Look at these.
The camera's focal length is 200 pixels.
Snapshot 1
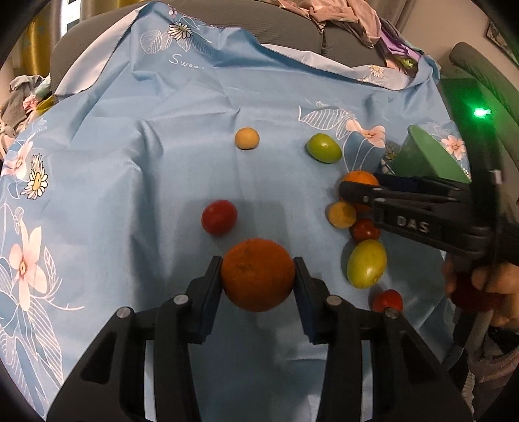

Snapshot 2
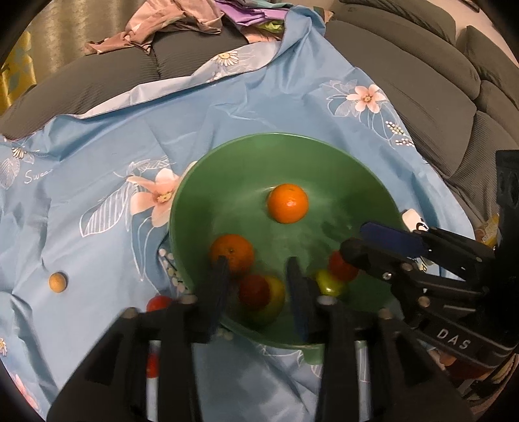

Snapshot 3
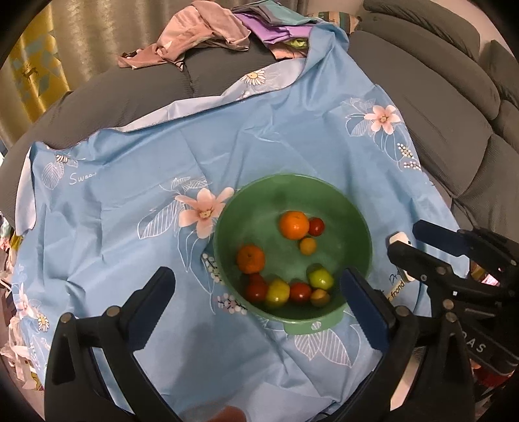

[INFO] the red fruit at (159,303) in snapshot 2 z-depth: 14.1 centimetres
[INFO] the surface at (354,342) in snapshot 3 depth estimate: 22.0 centimetres
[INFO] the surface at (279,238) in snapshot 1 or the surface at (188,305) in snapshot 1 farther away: The surface at (279,238) in snapshot 1
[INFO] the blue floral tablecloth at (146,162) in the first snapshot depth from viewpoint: 15.7 centimetres
